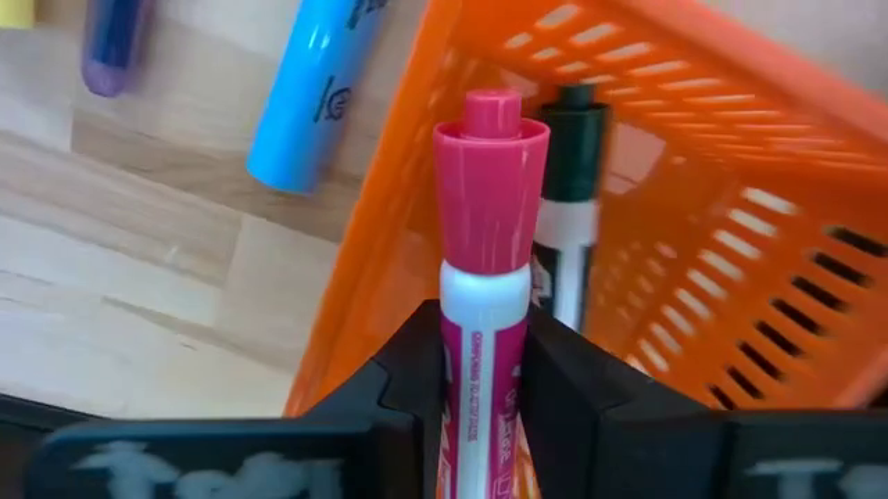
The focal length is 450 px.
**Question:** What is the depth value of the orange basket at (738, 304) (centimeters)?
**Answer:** around 12.7 centimeters

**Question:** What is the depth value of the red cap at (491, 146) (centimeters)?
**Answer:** around 6.7 centimeters

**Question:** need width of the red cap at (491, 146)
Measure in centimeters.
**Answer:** around 1.7 centimeters

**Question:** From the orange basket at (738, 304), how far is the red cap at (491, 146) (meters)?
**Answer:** around 0.103 meters

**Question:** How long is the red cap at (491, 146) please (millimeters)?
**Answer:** around 29 millimeters

